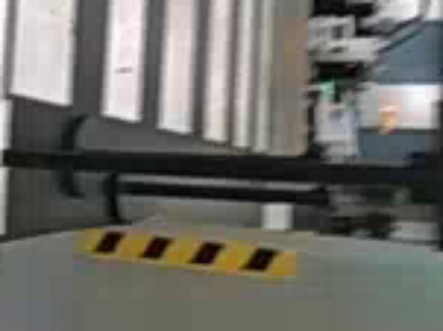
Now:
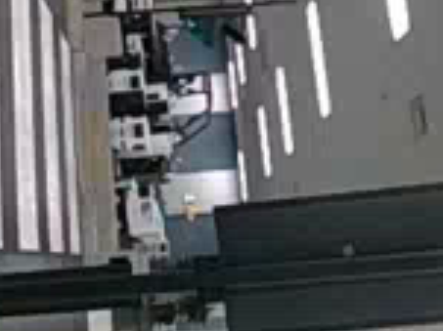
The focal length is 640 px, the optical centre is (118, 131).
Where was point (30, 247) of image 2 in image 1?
[216, 138]
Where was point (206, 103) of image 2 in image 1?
[419, 9]
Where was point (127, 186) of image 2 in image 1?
[319, 90]
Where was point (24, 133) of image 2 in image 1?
[220, 21]
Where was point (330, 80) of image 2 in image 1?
out of view
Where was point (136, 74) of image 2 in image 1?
out of view
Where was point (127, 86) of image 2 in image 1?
out of view
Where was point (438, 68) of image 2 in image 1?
out of view
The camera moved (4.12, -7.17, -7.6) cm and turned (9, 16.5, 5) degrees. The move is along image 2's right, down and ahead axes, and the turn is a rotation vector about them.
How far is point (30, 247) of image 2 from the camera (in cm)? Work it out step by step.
In image 1: (216, 138)
Lens distortion: small
Without the rotation = (216, 138) rotated by (-9, -16.5, -5) degrees = (35, 239)
Shift in y = 239 - 247 = -8 px, too small to triangulate
Estimated depth ≈ 442.0 cm
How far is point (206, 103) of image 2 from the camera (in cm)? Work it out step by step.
In image 1: (419, 9)
Lens distortion: small
Without the rotation = (419, 9) rotated by (-9, -16.5, -5) degrees = (206, 102)
Shift in y = 102 - 103 = -1 px, too small to triangulate
Estimated depth ≈ 1156.3 cm
